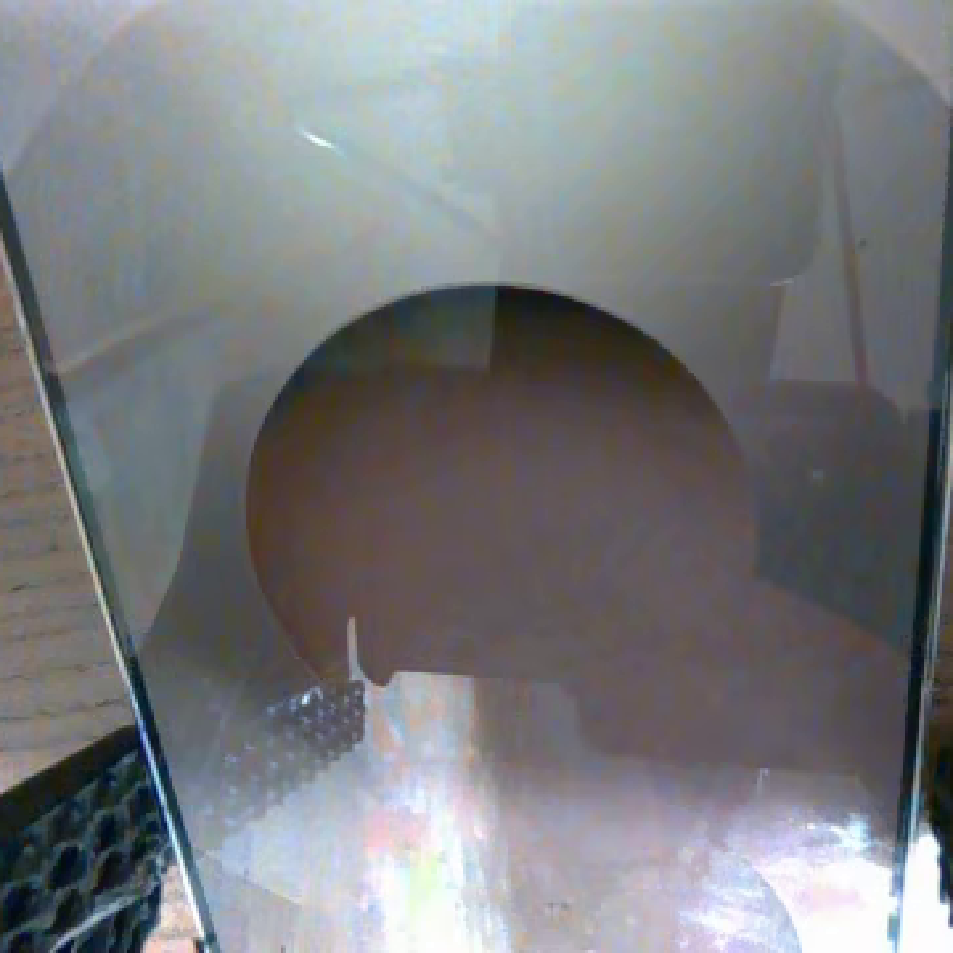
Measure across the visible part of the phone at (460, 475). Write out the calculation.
Actual size ~ 8.8 cm
Endpoints: (67, 475), (949, 475)
Apparent size = 949 - 67 = 882 px
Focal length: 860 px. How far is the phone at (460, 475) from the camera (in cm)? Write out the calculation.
Depth = focal length * actual size / apparent size = 860 * 8.8 / 882 = 8.6 cm
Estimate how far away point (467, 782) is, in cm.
9.8
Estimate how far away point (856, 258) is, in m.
0.077
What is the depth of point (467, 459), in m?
0.085
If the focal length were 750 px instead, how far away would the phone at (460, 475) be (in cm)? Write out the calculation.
Depth = focal length * actual size / apparent size = 750 * 8.8 / 882 = 7.5 cm
